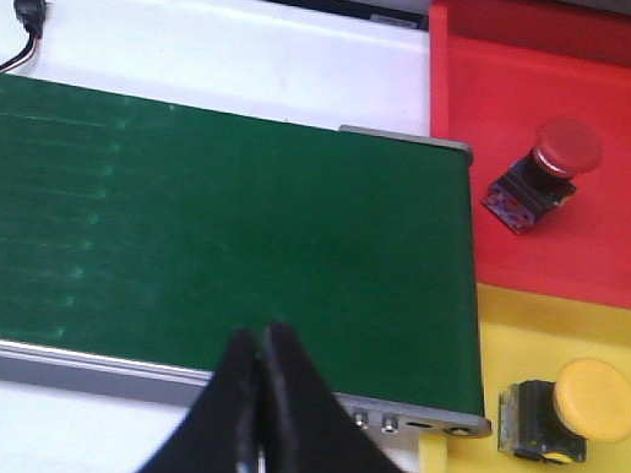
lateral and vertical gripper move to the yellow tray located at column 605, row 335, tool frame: 20.4 cm to the right / 12.7 cm down.
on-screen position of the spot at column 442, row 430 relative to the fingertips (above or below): Below.
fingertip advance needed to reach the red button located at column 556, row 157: 23.8 cm.
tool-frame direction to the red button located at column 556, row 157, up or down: Down.
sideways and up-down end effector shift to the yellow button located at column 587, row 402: 14.4 cm to the right / 10.6 cm down.
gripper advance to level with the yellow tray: 21.9 cm.
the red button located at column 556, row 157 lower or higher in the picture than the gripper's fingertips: Higher.
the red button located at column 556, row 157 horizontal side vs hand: Right.
